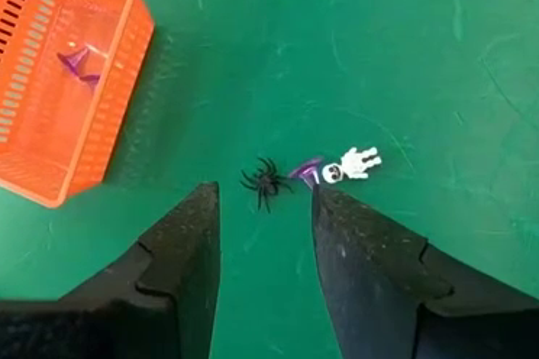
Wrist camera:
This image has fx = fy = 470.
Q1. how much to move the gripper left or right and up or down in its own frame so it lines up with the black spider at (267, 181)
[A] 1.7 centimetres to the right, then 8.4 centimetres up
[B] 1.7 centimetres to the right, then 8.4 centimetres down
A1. [B]

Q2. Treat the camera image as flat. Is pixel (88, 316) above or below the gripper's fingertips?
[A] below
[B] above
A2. [A]

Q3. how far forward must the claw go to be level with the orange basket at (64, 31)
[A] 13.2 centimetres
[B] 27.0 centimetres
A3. [B]

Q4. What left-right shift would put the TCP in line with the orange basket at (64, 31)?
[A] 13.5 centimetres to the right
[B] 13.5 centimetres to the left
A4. [B]

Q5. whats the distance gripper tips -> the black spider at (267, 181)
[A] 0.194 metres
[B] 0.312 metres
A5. [A]

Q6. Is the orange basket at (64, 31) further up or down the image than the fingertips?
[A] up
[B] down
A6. [A]

